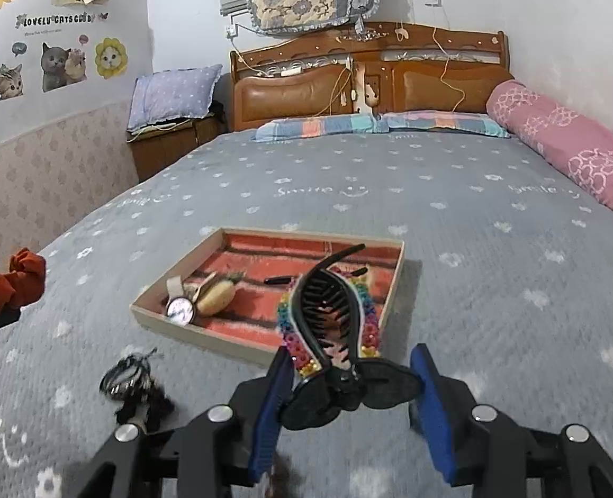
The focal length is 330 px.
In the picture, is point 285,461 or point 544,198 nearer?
point 285,461

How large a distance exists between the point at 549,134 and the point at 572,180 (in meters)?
0.297

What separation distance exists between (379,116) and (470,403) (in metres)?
1.688

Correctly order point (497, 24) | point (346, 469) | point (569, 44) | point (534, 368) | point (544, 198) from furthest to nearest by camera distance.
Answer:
point (497, 24) → point (569, 44) → point (544, 198) → point (534, 368) → point (346, 469)

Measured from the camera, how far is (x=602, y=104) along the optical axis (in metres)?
0.707

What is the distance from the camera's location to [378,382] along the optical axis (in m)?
0.096

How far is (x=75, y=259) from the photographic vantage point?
64.9 cm

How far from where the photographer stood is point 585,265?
14.54 inches

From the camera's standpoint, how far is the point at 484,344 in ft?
0.981

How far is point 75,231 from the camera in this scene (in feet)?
2.792

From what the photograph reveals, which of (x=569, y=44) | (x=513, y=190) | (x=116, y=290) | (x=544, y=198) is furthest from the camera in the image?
(x=569, y=44)

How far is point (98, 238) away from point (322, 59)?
170.7 cm

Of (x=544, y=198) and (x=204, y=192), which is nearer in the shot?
(x=544, y=198)

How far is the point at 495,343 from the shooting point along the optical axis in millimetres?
296

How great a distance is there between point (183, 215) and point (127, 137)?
1667 millimetres

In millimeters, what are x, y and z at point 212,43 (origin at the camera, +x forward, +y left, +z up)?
(1925, 715, 1457)

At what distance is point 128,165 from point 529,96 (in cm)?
246.1

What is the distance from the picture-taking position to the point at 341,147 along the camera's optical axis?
4.066 feet

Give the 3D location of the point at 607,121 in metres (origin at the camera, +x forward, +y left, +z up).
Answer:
(0.703, -1.021, 0.477)

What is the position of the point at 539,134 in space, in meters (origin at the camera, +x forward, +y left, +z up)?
(0.954, -0.868, 0.461)

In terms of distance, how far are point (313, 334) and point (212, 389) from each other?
24.6 cm

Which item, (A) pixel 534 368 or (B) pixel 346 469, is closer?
(B) pixel 346 469

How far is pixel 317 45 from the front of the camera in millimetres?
1780
